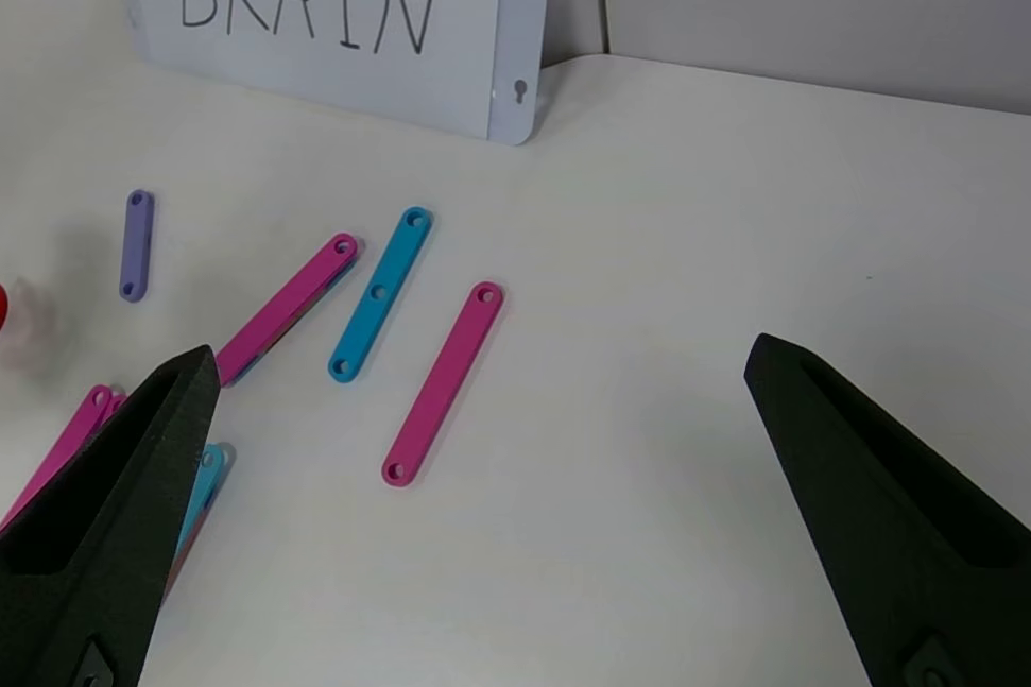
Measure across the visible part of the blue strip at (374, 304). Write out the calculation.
True size ≈ 12.0 cm
Endpoints: (337, 380), (423, 208)
Size in pixels = √((423 − 337)² + (380 − 208)²) = 192 px
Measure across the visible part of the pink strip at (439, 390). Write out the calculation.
True size ≈ 13.0 cm
Endpoints: (392, 484), (493, 283)
Size in pixels = √((493 − 392)² + (484 − 283)²) = 225 px
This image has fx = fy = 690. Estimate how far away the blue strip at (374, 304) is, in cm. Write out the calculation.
Distance = focal length × true size ÷ size in pixels = 690 × 12.0 ÷ 192 = 43.1 cm
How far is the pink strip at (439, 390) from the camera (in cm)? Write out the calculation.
Distance = focal length × true size ÷ size in pixels = 690 × 13.0 ÷ 225 = 39.9 cm
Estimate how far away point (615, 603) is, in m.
0.341
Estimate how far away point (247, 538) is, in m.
0.412
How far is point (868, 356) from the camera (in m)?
0.336
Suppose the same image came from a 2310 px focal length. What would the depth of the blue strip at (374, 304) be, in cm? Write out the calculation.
Distance = focal length × true size ÷ size in pixels = 2310 × 12.0 ÷ 192 = 144.4 cm
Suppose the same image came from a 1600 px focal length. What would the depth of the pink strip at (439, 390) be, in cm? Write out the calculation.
Distance = focal length × true size ÷ size in pixels = 1600 × 13.0 ÷ 225 = 92.4 cm
